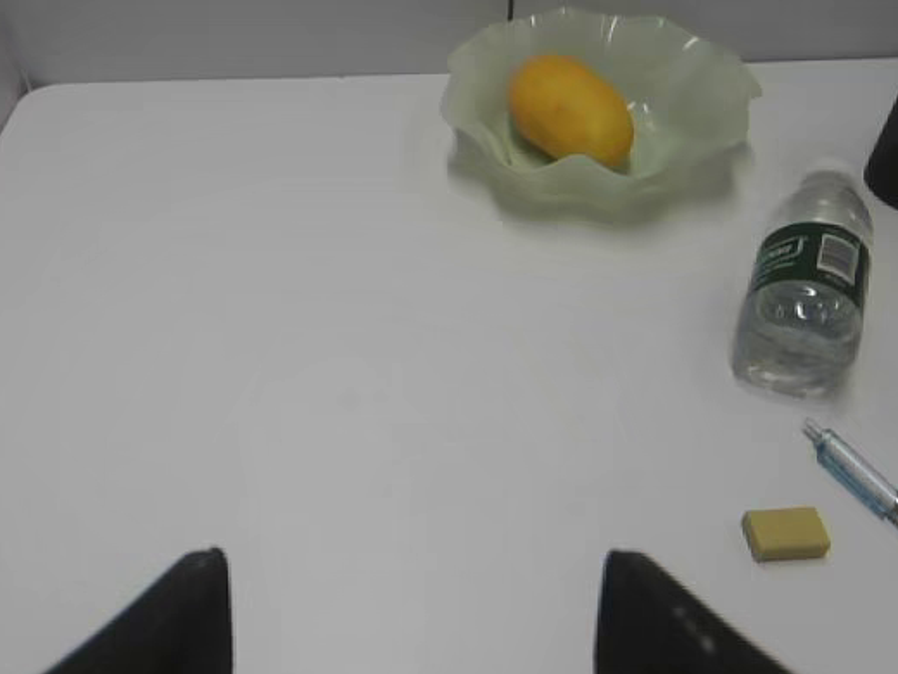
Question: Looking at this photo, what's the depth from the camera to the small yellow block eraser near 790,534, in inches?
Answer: 15.2 inches, roughly.

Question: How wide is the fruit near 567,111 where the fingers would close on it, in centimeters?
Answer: Roughly 6.0 centimeters.

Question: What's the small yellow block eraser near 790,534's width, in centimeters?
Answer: About 2.3 centimeters, judging by the image.

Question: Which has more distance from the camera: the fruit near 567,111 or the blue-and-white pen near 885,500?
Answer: The fruit lies farther out.

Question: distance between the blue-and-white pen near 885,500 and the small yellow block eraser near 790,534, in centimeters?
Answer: 5.6 centimeters or so.

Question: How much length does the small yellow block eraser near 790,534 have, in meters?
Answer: Roughly 0.034 meters.

